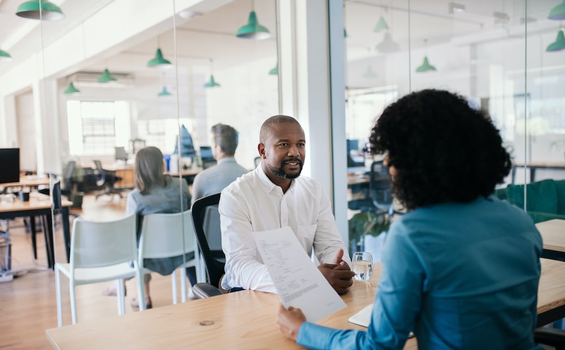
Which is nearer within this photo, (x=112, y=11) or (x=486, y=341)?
(x=486, y=341)

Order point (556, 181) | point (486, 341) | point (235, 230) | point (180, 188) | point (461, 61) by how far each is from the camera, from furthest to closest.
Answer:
point (461, 61)
point (180, 188)
point (556, 181)
point (235, 230)
point (486, 341)

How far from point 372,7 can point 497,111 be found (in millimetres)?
1740

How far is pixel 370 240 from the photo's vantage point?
4516mm

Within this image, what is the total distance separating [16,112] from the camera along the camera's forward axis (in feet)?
9.41

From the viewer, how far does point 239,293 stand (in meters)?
1.62

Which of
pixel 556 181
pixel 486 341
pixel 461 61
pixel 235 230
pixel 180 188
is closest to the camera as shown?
pixel 486 341

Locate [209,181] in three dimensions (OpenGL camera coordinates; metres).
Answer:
(-0.53, -0.05, -3.32)

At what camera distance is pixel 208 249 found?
2012 millimetres

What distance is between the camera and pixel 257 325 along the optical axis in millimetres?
1307

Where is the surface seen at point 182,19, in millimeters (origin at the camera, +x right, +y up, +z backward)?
(-716, 1109, -3248)

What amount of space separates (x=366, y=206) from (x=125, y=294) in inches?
96.5

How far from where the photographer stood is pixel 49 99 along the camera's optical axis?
3.00m

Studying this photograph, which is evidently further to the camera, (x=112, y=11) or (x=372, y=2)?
(x=372, y=2)

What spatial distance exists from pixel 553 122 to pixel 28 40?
3.27m

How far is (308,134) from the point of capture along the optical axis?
127 inches

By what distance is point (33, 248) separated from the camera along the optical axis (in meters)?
4.39

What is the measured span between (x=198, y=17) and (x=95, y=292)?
8.07 ft

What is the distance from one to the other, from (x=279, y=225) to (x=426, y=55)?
112 inches

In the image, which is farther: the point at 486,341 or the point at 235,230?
the point at 235,230

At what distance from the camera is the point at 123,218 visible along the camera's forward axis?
309 centimetres

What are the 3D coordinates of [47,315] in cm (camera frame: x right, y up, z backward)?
(-184, -110, -356)

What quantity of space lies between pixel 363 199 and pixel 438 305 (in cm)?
381
